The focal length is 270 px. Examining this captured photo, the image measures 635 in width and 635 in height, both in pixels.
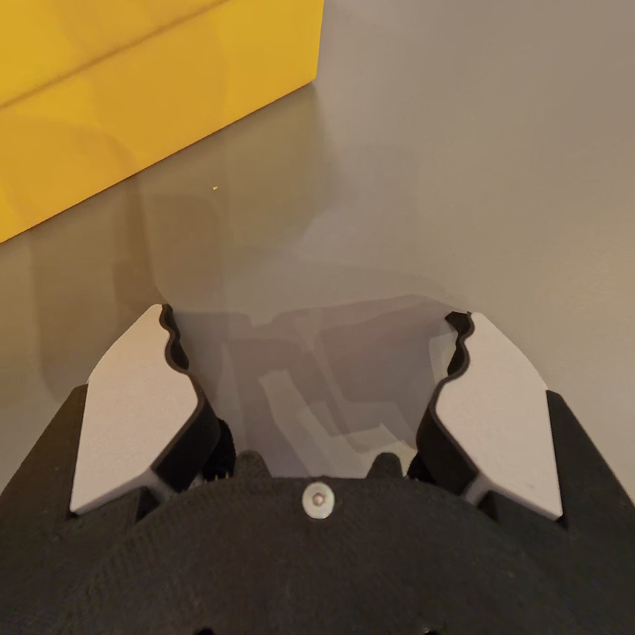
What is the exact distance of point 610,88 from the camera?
0.497 ft

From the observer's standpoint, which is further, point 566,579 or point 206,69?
point 206,69

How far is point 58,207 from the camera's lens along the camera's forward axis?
0.131 m

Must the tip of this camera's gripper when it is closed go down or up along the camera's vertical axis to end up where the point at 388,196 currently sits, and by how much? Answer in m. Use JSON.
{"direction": "up", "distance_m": 0.055}

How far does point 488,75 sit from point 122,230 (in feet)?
0.717

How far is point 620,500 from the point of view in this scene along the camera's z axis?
5.4 cm

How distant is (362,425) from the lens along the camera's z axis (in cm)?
12.8

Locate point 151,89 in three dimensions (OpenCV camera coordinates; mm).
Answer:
(-65, -89, 105)

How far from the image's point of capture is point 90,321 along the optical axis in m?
0.131

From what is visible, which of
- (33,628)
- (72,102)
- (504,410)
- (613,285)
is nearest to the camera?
(33,628)

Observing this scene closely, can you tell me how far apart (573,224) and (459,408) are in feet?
0.465

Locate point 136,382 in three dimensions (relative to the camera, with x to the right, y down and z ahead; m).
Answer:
(-0.052, 0.019, 0.077)

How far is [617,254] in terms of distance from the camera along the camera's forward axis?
14.0cm

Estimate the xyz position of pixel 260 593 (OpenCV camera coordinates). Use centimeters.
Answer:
(-0.8, 4.0, 3.9)

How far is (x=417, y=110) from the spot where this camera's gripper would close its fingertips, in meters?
0.119

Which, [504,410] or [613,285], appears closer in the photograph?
[504,410]

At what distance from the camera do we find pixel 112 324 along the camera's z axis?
0.430 feet

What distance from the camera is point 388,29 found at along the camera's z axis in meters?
0.154

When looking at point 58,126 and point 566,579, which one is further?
point 58,126

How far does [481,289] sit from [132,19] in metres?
0.171

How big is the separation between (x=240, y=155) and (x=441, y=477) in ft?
0.542

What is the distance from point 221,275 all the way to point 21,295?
0.098 metres

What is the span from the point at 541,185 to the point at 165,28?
18.3 cm

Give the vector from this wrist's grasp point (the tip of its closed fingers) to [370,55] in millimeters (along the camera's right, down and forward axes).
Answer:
(30, -140, 8)

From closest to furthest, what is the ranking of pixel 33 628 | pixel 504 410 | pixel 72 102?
pixel 33 628
pixel 504 410
pixel 72 102

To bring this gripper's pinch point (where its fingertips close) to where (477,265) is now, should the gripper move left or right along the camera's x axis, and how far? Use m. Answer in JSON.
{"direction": "right", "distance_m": 0.082}

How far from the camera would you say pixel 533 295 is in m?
0.137
